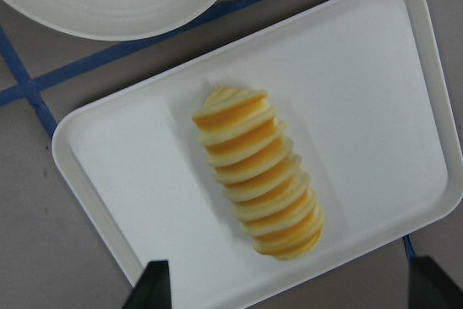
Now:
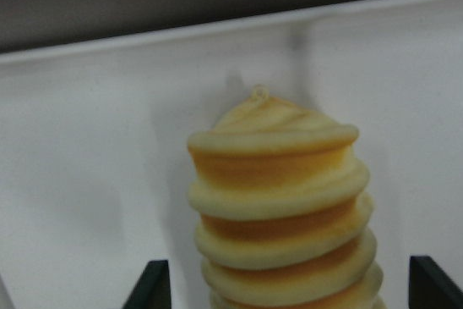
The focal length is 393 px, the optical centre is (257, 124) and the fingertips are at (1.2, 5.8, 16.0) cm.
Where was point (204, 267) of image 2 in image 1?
[215, 175]
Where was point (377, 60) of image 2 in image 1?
[270, 57]
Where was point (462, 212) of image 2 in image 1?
[337, 118]
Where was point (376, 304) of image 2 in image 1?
[301, 172]
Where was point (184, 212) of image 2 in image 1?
[198, 153]
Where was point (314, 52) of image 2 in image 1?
[239, 61]
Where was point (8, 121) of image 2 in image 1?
[104, 132]
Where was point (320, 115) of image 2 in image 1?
[247, 89]
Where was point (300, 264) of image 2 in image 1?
[254, 154]
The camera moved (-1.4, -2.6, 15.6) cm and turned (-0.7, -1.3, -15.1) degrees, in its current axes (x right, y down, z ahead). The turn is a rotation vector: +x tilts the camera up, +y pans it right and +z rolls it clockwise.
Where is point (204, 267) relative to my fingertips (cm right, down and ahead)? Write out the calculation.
In image 1: (215, 175)
Lens distortion: small
With the camera's turn undone = (215, 175) rotated by (0.7, 1.3, 15.1) degrees = (213, 159)
Disparity in y = 159 - 267 = -108 px
Pixels from centre = 159 - 124 = 35 px
Depth = (focal length * move down - pixels from centre * move ahead) / disparity = (393 * (-2.6) - 35 * 15.6) / (-108) = (-1021.8 - 546) / (-108) = -1567.8 / (-108) = 14.5 cm
Right of the camera = (x - centre x) * depth / focal length = (204 - 257) * 14.5 / 393 = -2.0 cm
Down from the camera = (y - centre y) * depth / focal length = (267 - 124) * 14.5 / 393 = 5.3 cm
From the fingertips = (right, down, depth) - fingertips = (-2.0, 5.3, 14.5) - (1.2, 5.8, 16.0) = (-3.2, -0.5, -1.5) cm
Between the fingers? maybe
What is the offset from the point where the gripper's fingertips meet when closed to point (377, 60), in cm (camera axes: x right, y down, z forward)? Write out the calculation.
In image 1: (270, 57)
Lens distortion: small
With the camera's turn undone = (270, 57) rotated by (0.7, 1.3, 15.1) degrees = (297, 59)
Disparity in x = 297 - 377 = -80 px
Pixels from centre = 297 - 257 = 40 px
Depth = (focal length * move right - pixels from centre * move ahead) / disparity = (393 * (-1.4) - 40 * 15.6) / (-80) = (-550.2 - 624) / (-80) = -1174.2 / (-80) = 14.7 cm
Right of the camera = (x - centre x) * depth / focal length = (377 - 257) * 14.7 / 393 = 4.5 cm
Down from the camera = (y - centre y) * depth / focal length = (60 - 124) * 14.7 / 393 = -2.4 cm
From the fingertips = (right, down, depth) - fingertips = (4.5, -2.4, 14.7) - (1.2, 5.8, 16.0) = (3.3, -8.2, -1.3) cm
Between the fingers? no
